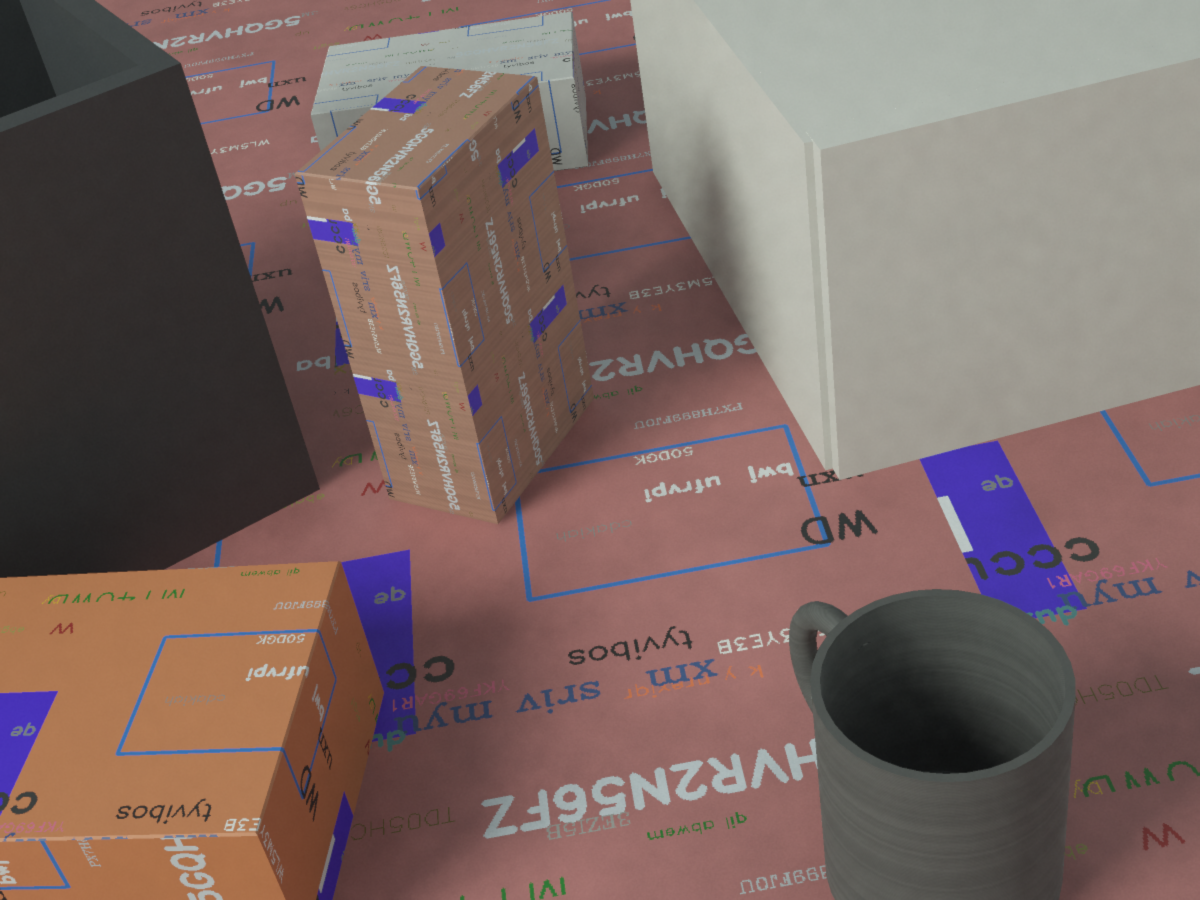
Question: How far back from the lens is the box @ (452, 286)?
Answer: Close to 639 mm.

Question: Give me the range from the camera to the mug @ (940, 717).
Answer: The mug @ (940, 717) sits about 547 mm away.

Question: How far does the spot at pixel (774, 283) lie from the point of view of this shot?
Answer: The camera is 714 mm from the spot at pixel (774, 283).

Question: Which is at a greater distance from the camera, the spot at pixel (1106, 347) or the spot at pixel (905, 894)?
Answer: The spot at pixel (1106, 347) is more distant.

